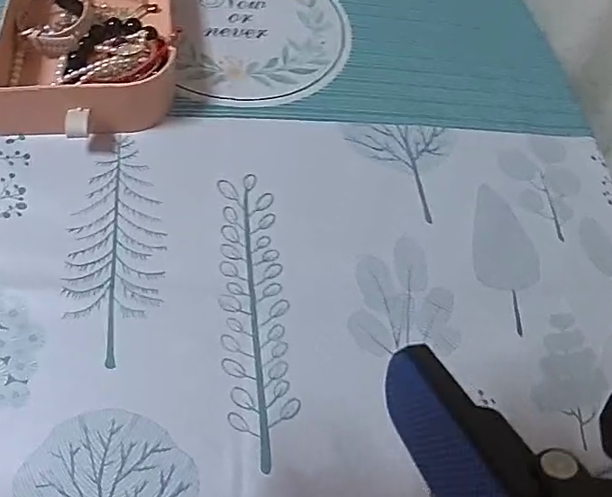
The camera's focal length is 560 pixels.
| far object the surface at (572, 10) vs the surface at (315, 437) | surface at (572, 10) |
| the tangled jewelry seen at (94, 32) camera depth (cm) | 39.3 |
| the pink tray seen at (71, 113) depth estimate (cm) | 33.8 |
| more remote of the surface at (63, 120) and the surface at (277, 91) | surface at (277, 91) |
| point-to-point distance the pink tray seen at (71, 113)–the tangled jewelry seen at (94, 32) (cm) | 9.9 |
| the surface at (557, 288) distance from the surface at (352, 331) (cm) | 17.5 |
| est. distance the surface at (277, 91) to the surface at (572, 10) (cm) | 34.3 |
